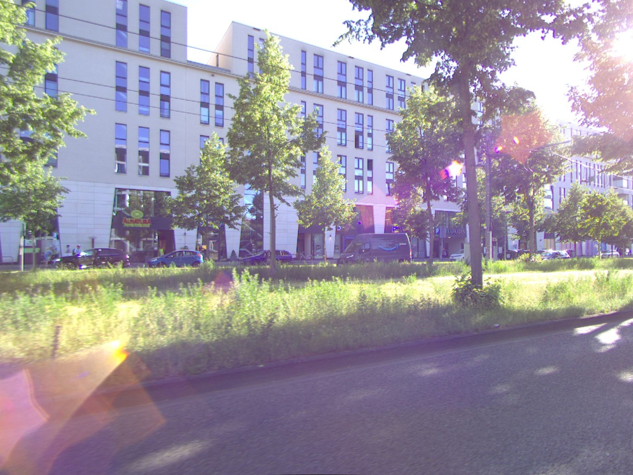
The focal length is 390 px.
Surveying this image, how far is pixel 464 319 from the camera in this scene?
644 cm

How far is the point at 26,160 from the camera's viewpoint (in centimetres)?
1520

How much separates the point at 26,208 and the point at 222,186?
38.9 feet

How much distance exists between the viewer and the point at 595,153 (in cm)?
1327

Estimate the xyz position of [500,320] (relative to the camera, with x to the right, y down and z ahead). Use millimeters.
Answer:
(3120, 1357, 6566)

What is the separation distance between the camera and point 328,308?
6.20m

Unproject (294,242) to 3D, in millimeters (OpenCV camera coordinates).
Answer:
(-2625, 617, 46279)

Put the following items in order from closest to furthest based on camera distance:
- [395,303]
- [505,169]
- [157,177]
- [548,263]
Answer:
[395,303], [548,263], [505,169], [157,177]

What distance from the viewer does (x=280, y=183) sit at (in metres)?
18.8

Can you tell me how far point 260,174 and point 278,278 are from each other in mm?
4779

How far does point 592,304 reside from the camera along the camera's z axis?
27.2 feet

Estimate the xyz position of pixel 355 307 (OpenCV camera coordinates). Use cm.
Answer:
(70, 120, 698)

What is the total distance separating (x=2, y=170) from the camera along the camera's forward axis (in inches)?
578

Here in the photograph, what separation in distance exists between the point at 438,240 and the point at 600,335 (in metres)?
56.3

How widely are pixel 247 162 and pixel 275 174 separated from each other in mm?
1741

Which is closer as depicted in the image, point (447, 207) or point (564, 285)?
point (564, 285)

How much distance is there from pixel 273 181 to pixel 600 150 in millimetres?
12365

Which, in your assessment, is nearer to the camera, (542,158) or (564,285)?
(564,285)

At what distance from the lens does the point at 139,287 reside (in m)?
12.1

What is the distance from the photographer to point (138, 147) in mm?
41129

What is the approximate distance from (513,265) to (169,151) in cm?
3271

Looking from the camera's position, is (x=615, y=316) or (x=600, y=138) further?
(x=600, y=138)

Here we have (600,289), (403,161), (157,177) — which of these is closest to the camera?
(600,289)
